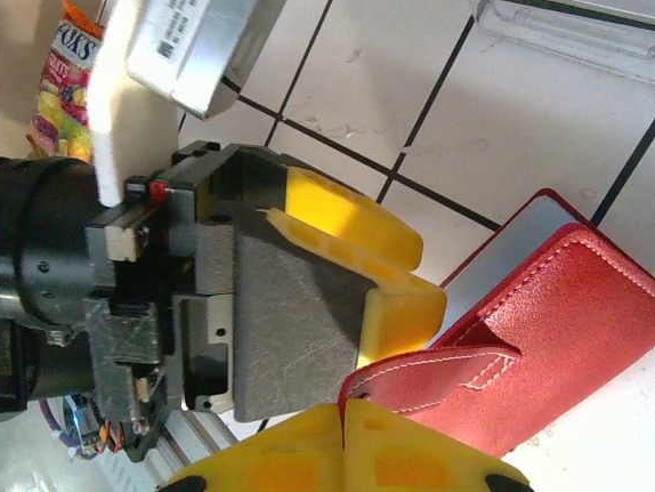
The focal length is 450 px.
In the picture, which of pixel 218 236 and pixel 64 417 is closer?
pixel 218 236

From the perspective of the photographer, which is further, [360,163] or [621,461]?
[360,163]

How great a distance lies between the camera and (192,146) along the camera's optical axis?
17.8 cm

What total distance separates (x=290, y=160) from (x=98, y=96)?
79 millimetres

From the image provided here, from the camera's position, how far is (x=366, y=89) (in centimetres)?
26.4

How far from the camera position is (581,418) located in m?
0.181

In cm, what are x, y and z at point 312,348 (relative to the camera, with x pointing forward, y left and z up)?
(12.2, 0.4, -2.8)

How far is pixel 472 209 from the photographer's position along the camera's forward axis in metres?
0.219

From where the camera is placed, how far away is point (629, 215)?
0.593ft

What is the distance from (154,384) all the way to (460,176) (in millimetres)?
168

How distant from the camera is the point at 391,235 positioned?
0.591ft

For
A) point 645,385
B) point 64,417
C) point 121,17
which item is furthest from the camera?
point 64,417

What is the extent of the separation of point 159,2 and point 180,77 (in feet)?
0.057

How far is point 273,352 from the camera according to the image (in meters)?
0.123

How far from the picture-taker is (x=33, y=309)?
0.134 meters

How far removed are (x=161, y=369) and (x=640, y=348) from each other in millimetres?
170

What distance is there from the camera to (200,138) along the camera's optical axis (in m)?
0.351

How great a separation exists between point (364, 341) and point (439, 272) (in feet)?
0.378

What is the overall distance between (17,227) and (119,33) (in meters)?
0.061

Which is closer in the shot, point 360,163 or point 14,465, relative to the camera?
point 360,163

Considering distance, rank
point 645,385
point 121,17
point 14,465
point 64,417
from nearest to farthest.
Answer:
point 121,17 < point 645,385 < point 64,417 < point 14,465

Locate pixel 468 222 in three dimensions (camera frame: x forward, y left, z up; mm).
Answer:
(220, -69, 12)

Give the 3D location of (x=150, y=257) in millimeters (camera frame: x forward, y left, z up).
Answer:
(126, 49, -3)
